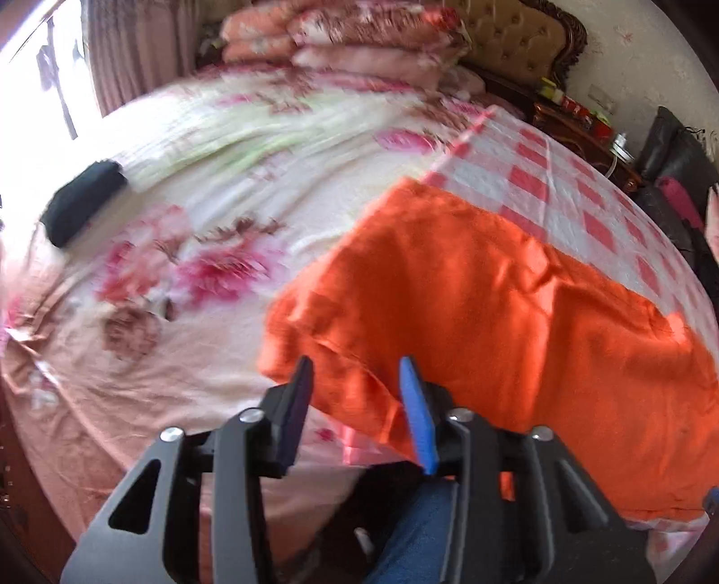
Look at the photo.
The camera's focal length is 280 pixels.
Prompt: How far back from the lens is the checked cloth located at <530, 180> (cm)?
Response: ~27.3 cm.

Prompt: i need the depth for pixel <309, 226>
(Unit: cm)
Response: ~36.2 cm.

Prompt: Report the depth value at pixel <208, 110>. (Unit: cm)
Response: ~59.6 cm.

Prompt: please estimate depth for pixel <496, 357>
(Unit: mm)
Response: ~148 mm.

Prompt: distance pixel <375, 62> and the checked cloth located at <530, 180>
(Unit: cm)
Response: ~86.3 cm.

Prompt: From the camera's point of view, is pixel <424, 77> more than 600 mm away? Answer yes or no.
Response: Yes.

